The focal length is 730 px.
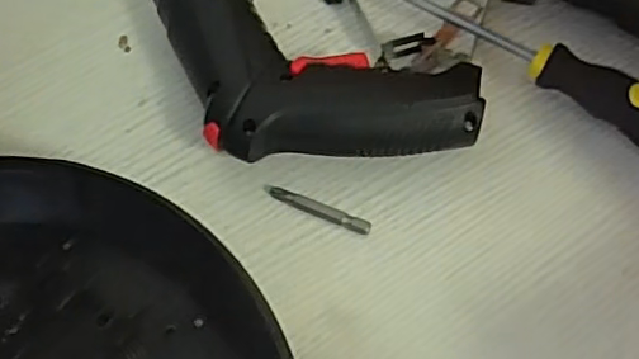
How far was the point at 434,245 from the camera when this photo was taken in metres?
0.326

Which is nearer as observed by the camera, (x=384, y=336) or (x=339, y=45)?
(x=384, y=336)

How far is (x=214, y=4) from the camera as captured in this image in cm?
33.4

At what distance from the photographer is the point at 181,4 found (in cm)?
34.3

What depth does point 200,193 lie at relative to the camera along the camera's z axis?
337 mm

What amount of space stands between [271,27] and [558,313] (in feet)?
0.646

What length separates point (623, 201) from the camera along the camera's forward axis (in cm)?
33.3

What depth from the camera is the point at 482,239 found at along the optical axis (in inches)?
12.82

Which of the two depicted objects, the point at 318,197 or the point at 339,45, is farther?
the point at 339,45

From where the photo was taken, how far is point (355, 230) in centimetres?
32.5

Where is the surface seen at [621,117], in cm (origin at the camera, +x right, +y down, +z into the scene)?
(13.6, -2.8, 32.9)

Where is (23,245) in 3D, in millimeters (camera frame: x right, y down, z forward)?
(-128, 29, 316)

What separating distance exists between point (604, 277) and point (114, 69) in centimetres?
25.3

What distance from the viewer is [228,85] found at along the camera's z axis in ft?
1.024

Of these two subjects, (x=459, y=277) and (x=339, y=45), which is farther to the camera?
(x=339, y=45)

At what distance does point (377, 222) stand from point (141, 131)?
0.402ft

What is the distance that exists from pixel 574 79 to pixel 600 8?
57 millimetres

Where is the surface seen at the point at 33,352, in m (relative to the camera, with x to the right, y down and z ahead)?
(-0.117, 0.071, 0.300)

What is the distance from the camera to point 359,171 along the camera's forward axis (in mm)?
342

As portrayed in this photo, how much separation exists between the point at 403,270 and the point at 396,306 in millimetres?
16

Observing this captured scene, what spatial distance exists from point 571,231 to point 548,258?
0.018 m
